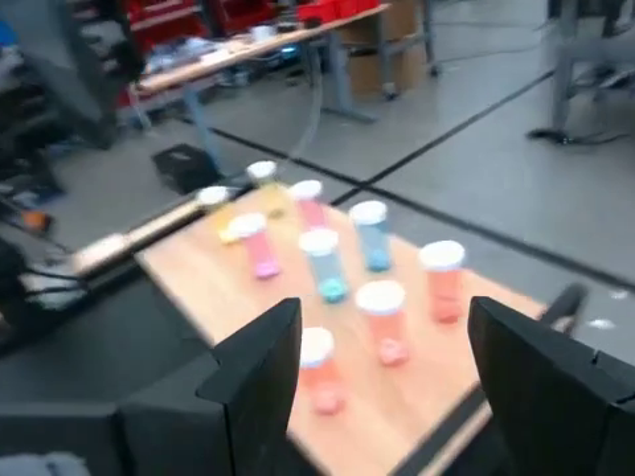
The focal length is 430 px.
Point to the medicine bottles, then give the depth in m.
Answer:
(322, 265), 0.345 m

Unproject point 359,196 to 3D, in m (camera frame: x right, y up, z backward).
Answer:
(0.250, 0.247, -2.531)

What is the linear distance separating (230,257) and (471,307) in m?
0.374

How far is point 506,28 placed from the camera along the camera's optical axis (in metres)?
4.721

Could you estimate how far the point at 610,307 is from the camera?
1.475m

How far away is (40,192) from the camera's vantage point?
130.65 inches

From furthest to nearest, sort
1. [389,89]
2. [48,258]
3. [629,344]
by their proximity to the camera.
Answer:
1. [389,89]
2. [629,344]
3. [48,258]

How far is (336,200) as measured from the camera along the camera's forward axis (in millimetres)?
2560

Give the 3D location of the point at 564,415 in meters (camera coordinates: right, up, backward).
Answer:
(0.039, -0.028, -0.065)

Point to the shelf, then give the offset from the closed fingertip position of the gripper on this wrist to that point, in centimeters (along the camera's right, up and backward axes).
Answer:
[449, 364], offset (7.4, -6.8, -18.1)

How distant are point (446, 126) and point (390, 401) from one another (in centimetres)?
303.6

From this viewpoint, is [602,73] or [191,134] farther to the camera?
[191,134]

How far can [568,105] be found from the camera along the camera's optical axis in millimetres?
2605

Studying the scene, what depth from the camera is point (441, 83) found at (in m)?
3.747

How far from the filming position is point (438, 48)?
15.124 feet

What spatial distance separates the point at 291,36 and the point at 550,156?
1750 mm

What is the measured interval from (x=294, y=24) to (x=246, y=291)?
9.368 ft

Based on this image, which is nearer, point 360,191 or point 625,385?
point 625,385

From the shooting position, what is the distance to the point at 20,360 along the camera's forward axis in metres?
0.624
